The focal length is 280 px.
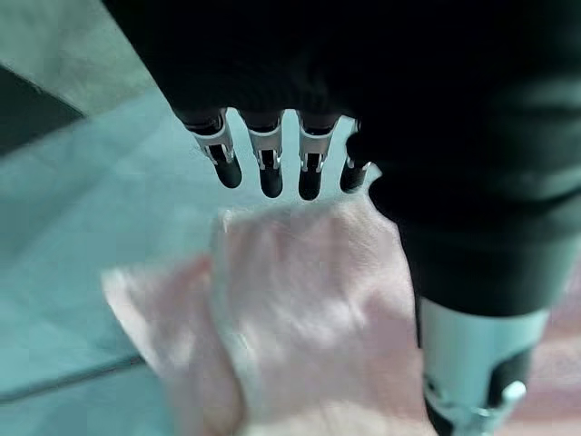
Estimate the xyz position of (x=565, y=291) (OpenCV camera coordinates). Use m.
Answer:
(0.226, 0.048, 0.238)

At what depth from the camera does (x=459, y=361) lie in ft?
0.221

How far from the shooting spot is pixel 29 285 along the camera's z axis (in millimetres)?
287

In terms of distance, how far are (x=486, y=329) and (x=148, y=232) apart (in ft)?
0.930

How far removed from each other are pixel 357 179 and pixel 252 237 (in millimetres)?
128

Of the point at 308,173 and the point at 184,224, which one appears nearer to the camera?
the point at 308,173

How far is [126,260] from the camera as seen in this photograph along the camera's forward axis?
276mm

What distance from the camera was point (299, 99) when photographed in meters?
0.071

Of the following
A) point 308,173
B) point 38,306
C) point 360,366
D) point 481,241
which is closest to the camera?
point 481,241

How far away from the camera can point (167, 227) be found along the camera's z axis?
27.4cm

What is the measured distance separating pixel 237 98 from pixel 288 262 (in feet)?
0.610

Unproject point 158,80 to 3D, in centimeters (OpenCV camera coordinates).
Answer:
(-3.6, -4.0, 7.5)

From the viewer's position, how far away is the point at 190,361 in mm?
255

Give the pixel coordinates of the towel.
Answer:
(309, 308)

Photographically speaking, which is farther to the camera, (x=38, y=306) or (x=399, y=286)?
(x=38, y=306)

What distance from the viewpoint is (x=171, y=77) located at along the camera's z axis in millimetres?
73

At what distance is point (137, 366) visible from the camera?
0.889ft

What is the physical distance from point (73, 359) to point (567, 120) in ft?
1.241
